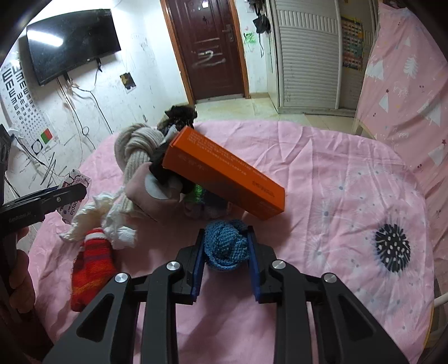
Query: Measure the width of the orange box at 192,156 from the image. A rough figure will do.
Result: 30 millimetres
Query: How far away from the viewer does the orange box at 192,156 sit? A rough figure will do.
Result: 99 millimetres
